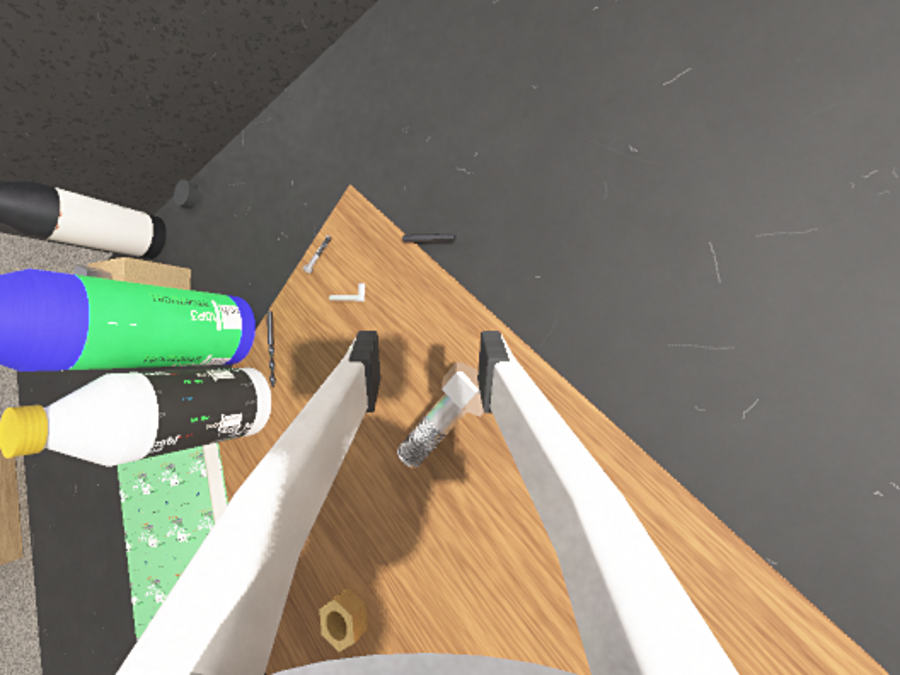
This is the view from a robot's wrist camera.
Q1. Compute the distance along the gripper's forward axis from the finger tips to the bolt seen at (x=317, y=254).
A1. 19.1 cm

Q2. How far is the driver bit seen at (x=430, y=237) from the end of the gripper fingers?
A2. 14.8 cm

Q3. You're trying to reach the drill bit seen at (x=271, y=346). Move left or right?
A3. left

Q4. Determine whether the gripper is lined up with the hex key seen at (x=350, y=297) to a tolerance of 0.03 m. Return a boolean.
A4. false

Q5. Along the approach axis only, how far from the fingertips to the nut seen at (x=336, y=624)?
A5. 2.3 cm

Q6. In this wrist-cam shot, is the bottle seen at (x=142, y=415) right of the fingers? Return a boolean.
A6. false

